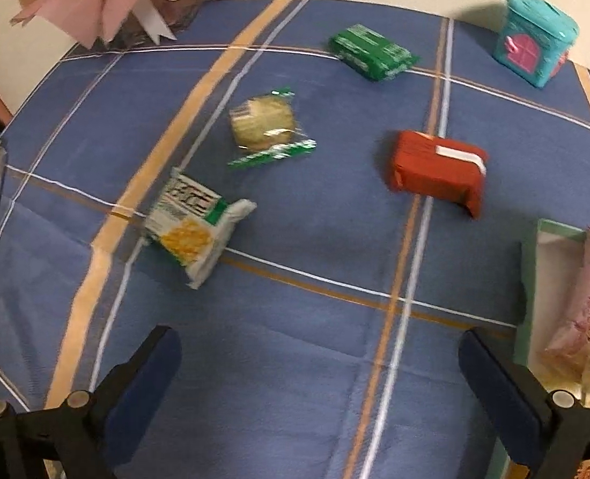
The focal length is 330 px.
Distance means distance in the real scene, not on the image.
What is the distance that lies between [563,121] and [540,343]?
0.783 ft

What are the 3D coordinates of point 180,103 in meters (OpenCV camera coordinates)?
(-0.121, -0.141, 0.309)

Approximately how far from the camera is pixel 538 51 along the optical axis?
234 mm

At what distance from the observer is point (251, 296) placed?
0.217 metres

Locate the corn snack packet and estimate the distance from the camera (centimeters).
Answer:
(191, 229), 21.4 centimeters

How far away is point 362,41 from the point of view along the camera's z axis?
0.277m

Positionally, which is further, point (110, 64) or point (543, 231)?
point (110, 64)

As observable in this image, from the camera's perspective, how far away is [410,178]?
0.727 ft

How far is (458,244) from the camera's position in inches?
8.36

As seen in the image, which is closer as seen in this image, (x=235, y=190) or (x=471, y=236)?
(x=471, y=236)

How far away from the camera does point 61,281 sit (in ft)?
0.790

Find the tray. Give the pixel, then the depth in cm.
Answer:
(531, 290), 16.6 cm

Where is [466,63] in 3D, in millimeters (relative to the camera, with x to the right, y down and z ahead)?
(186, -195, 289)

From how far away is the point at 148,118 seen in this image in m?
0.307

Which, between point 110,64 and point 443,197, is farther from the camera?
point 110,64

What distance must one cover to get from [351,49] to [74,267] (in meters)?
0.326

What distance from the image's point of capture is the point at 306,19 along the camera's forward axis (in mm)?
353

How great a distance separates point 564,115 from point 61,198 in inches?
21.42
